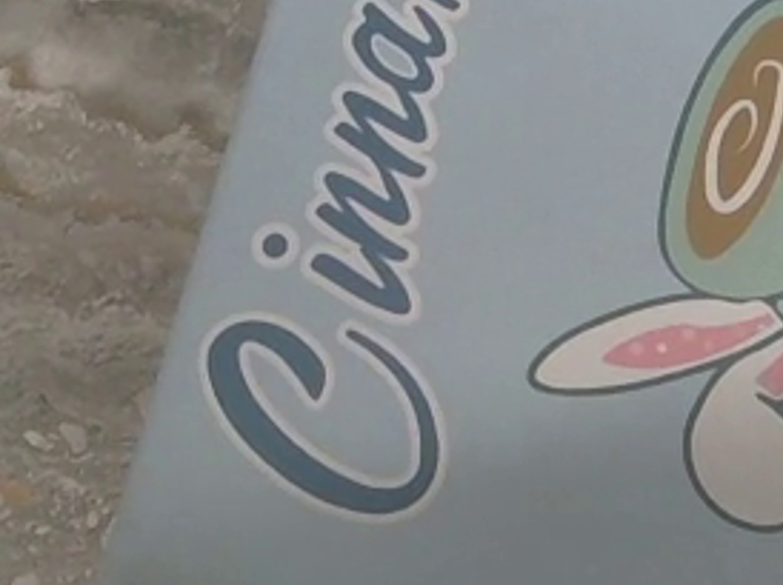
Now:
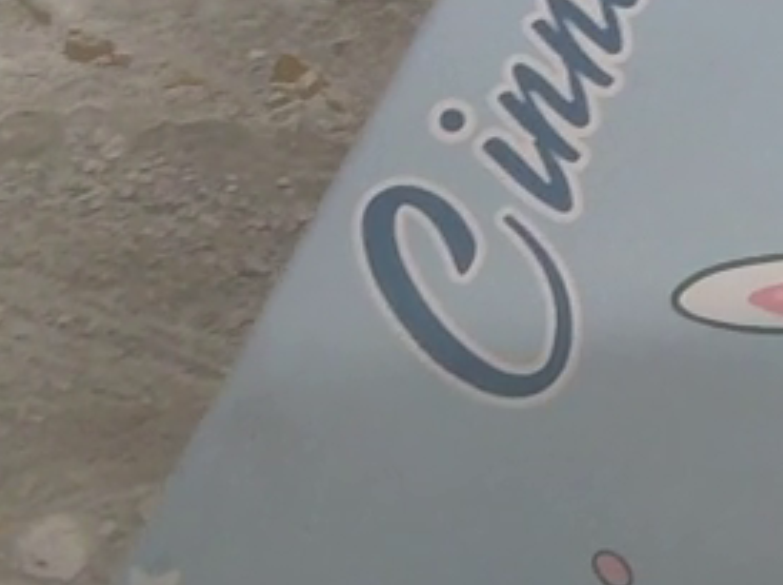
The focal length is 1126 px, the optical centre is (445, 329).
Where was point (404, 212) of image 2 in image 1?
moved
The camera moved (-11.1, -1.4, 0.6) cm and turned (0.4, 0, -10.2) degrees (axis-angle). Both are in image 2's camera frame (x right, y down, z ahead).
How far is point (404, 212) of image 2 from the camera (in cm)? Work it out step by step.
In image 1: it moved, so can't triangulate
Depth ≈ 10.6 cm
